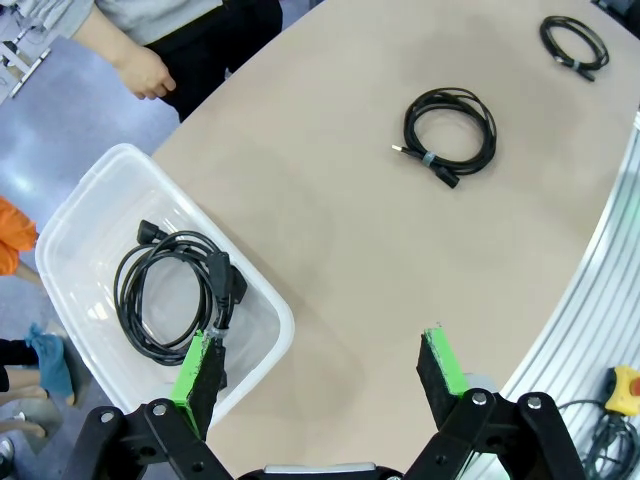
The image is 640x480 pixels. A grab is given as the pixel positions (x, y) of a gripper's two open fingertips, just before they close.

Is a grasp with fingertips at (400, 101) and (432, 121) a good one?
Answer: Yes

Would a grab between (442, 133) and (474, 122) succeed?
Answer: No

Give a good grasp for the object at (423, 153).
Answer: [[474, 143], [499, 155]]

